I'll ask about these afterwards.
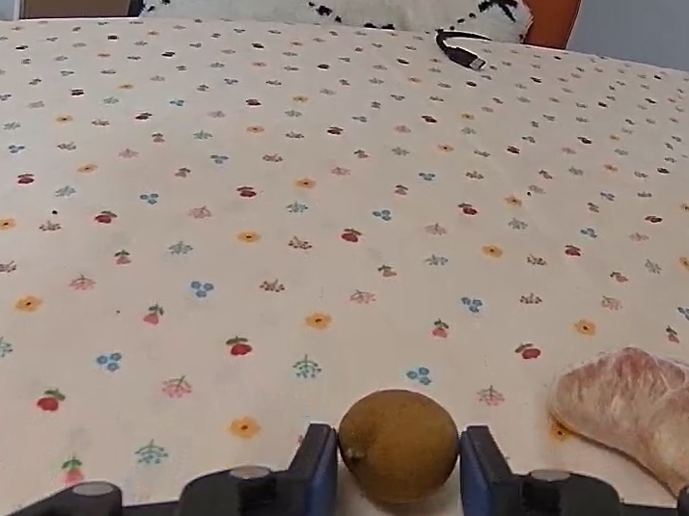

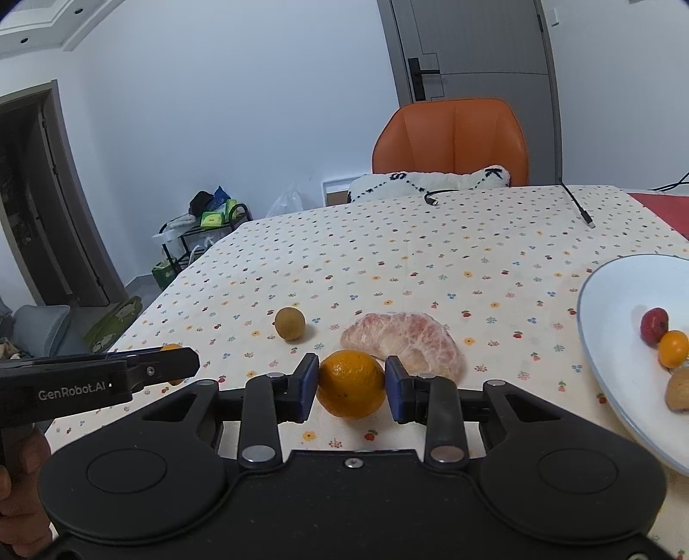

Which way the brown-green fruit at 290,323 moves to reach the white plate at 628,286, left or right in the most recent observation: right.
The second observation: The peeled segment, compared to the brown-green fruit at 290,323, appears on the right side in the image.
